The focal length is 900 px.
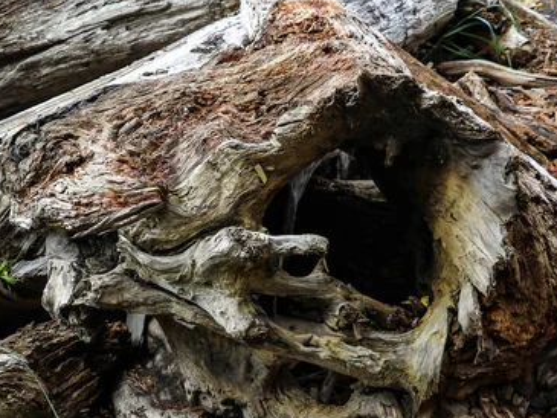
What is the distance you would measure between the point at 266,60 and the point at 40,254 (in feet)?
4.16

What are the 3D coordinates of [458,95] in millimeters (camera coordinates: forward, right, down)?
(4044, 812, -513)

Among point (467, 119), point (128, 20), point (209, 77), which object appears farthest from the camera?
point (128, 20)

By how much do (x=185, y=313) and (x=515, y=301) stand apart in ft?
3.20

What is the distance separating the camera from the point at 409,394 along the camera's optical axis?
106 inches

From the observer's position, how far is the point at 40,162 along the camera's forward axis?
2.88 meters

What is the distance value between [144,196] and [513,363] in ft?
3.94

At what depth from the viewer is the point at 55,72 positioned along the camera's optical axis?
5041mm

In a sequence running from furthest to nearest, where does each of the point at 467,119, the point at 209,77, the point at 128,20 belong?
the point at 128,20 → the point at 209,77 → the point at 467,119

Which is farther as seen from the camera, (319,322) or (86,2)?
(86,2)

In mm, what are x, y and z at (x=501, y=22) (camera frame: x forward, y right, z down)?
(5752, 1430, -1200)

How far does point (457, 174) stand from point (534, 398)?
30.3 inches

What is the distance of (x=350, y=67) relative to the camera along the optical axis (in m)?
2.64

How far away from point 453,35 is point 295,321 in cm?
361

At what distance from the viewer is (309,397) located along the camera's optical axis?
2.90 meters

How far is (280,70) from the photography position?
9.39 feet

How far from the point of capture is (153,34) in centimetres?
514

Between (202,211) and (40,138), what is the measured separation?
66 cm

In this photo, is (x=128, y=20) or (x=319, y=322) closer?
(x=319, y=322)

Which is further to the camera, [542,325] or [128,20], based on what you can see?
[128,20]

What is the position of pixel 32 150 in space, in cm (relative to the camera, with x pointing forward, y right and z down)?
(292, -78, -19)

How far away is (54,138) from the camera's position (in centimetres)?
291

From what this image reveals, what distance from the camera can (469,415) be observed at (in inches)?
105
